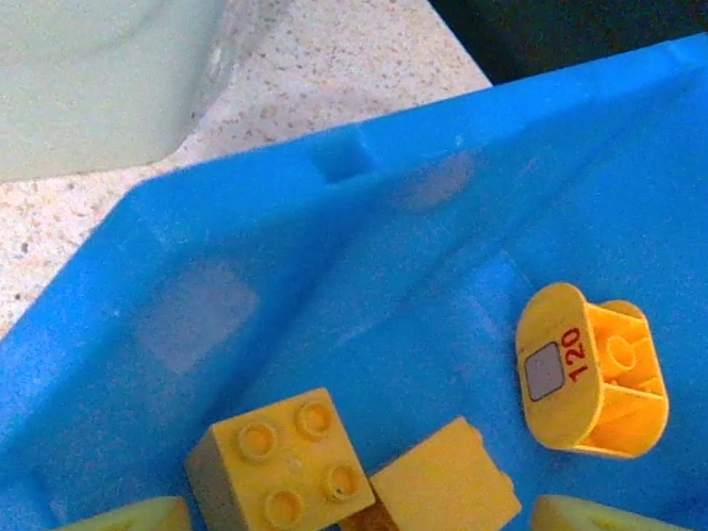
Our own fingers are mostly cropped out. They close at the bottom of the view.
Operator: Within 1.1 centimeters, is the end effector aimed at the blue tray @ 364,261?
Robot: No
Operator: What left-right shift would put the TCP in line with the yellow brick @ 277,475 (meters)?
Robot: Probably 0.019 meters to the left.
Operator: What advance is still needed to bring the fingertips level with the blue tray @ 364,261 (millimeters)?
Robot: Close to 51 millimeters.
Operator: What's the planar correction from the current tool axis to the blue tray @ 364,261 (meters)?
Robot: It's 0.001 meters to the right and 0.026 meters up.
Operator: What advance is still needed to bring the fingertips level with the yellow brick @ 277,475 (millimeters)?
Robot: 34 millimeters.
